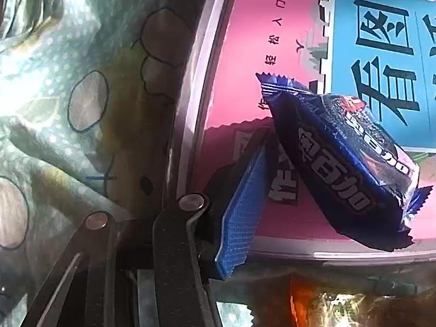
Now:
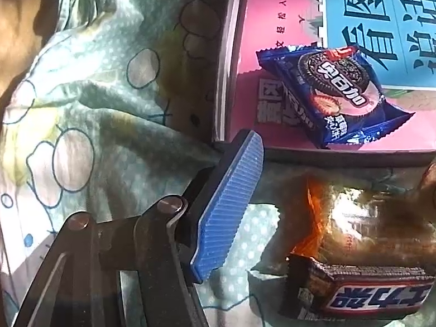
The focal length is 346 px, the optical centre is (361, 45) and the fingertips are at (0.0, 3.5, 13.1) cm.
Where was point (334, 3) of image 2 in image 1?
[345, 26]
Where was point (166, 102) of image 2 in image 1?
[110, 158]
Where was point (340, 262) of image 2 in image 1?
out of view
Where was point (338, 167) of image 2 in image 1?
[332, 268]
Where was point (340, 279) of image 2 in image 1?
out of view
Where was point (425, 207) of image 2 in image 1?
out of view
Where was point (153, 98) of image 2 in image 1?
[95, 149]
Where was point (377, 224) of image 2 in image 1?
out of view
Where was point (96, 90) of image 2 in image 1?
[26, 132]
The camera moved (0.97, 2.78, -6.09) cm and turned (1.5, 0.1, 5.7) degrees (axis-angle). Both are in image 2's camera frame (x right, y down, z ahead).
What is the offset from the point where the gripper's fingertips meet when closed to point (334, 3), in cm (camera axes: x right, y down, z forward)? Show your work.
In image 1: (345, 26)
Lens distortion: small
Without the rotation = (345, 26) rotated by (-1.5, -0.1, -5.7) degrees = (343, 37)
Shift in y = 37 − 3 = 34 px
Pixels from centre = 37 − 45 = -8 px
Depth = (focal length × move down − pixels from centre × move ahead) ÷ shift = (346 × 2.78 − (-8) × (-6.09)) ÷ 34 = (961.88 − 48.72) ÷ 34 = 913.16 ÷ 34 = 26.9 cm
Right of the camera = (x − centre x) × depth ÷ focal length = (334 − 361) × 26.9 ÷ 346 = -2.1 cm
Down from the camera = (y − centre y) × depth ÷ focal length = (3 − 45) × 26.9 ÷ 346 = -3.3 cm
Offset = (right, down, depth) − fingertips = (-2.1, -3.3, 26.9) − (0.0, 3.5, 13.1) = (-2.1, -6.8, 13.8) cm
Would closing now pinch that exact spot? no
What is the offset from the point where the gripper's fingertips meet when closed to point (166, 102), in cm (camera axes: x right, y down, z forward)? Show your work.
In image 1: (110, 158)
Lens distortion: too large to triangulate
Depth ≈ 16.9 cm
Right of the camera ≈ -10.8 cm
Down from the camera ≈ 3.1 cm
Offset = (right, down, depth) − fingertips = (-10.8, 3.1, 16.9) − (0.0, 3.5, 13.1) = (-10.8, -0.4, 3.8) cm
Would closing now pinch that exact spot? no
